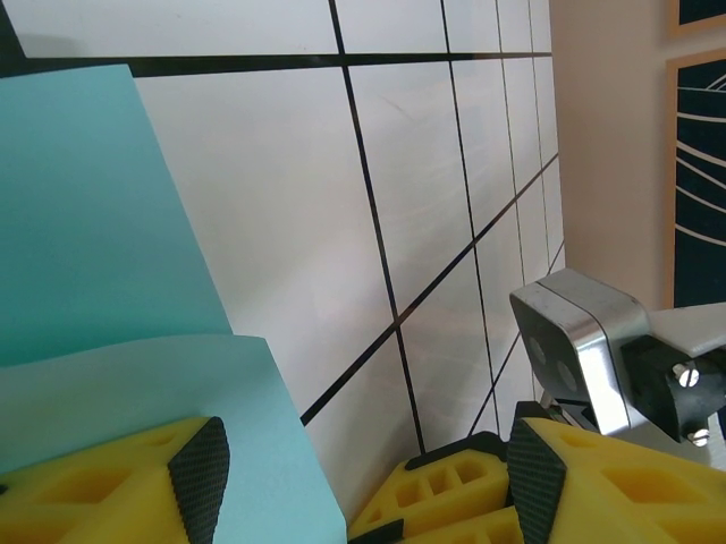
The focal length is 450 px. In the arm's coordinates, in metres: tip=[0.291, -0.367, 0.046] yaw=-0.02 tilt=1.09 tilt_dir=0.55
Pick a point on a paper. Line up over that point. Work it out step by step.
Paper: at (102, 261)
Where the gripper would land: (254, 414)
Gap right in the picture ≈ -0.036 m
Gap up in the picture ≈ 0.036 m
Picture right, in the arm's axes = (cos(yaw), sin(yaw)) = (cos(-0.02), sin(-0.02)) = (1.000, -0.020)
Picture up, in the arm's axes = (-sin(yaw), cos(yaw)) = (0.020, 1.000)
Move = gap right × picture right + gap up × picture up = -0.036 × (1.000, -0.020) + 0.036 × (0.020, 1.000) = (-0.035, 0.037) m
Goal = tip + move = (0.291, -0.367) + (-0.035, 0.037) = (0.256, -0.330) m
Length of the move = √((-0.035)² + 0.037²) = 0.051 m
Already lined up (within 0.02 m)? 0.051 ≥ 0.02, so no
